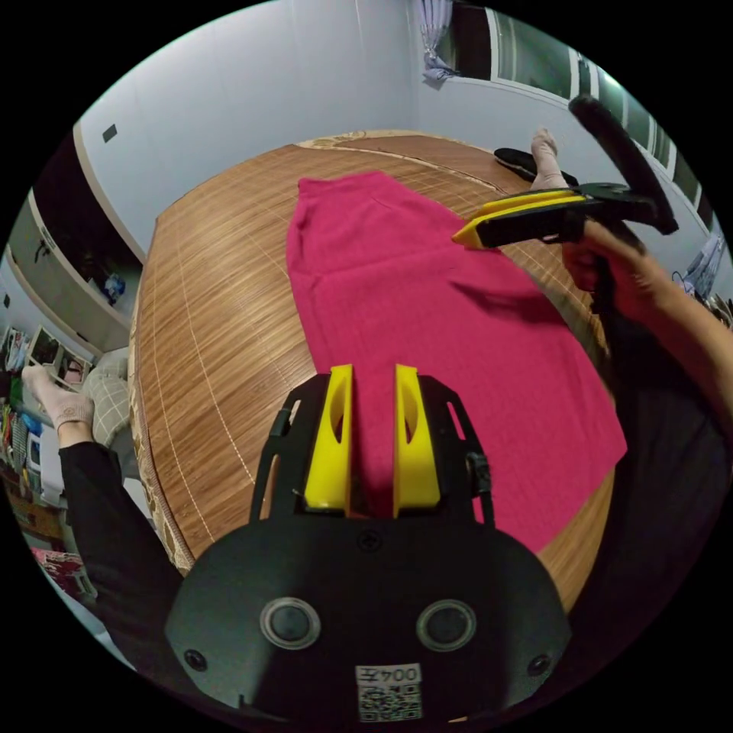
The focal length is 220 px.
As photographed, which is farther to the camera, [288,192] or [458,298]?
[288,192]

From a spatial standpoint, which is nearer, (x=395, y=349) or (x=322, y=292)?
(x=395, y=349)

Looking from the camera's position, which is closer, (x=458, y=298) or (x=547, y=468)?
(x=547, y=468)

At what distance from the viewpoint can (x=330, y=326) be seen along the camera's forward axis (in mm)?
263

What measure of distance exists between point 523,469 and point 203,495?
1.182ft

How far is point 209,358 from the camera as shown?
25.8 centimetres

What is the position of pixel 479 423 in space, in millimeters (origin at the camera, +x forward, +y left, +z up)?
(205, -115, -51)

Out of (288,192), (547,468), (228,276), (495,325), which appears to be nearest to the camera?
(547,468)

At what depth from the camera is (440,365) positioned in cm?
23.4

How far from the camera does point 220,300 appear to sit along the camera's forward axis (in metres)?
0.306

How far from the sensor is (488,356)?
0.236 meters

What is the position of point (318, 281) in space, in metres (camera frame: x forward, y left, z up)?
(0.296, 0.074, 0.136)

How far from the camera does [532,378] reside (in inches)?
8.77

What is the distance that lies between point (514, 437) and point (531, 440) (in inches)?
1.01

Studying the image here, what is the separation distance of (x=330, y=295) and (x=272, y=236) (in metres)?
0.259

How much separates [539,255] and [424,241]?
0.271 metres

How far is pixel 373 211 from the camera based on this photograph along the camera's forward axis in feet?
1.224

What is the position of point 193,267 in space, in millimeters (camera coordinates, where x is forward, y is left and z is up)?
(363, 405, 245)

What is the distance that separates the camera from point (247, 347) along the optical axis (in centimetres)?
26.3

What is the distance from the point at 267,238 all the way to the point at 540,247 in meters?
0.607

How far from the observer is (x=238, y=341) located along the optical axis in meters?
0.267

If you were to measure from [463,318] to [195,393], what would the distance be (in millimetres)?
371

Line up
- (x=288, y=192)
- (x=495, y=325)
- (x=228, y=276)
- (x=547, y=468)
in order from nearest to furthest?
(x=547, y=468), (x=495, y=325), (x=228, y=276), (x=288, y=192)
